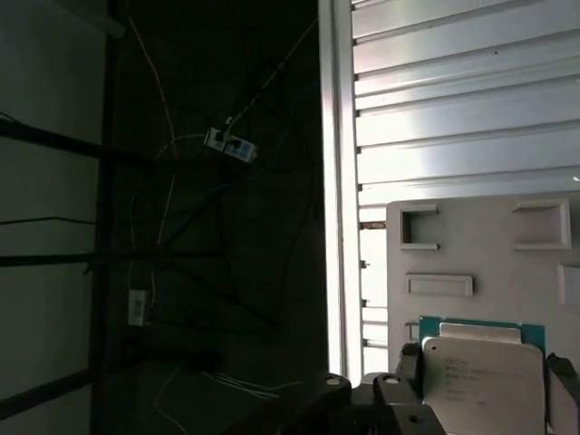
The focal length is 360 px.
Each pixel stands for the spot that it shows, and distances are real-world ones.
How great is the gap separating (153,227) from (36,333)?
1.885 ft

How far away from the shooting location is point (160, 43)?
153.1 centimetres

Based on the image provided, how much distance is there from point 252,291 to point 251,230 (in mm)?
215

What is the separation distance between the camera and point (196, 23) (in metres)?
1.482

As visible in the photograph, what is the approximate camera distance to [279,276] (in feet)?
4.072

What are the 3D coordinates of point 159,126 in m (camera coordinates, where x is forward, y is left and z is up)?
(1.478, 0.534, 0.405)

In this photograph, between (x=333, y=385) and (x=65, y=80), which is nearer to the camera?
(x=333, y=385)

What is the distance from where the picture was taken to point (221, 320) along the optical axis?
130.1cm

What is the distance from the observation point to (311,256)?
120.9cm

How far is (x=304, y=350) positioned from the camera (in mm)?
1183

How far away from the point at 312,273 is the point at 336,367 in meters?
0.879

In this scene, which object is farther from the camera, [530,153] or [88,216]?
[88,216]

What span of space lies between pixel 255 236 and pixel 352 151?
97.5 centimetres

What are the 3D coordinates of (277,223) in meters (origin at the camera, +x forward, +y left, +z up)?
(1.263, 0.037, 0.004)

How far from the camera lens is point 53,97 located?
1.426 meters

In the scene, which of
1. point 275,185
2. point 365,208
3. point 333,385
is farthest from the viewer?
point 275,185

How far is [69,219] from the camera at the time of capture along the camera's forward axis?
1459 mm
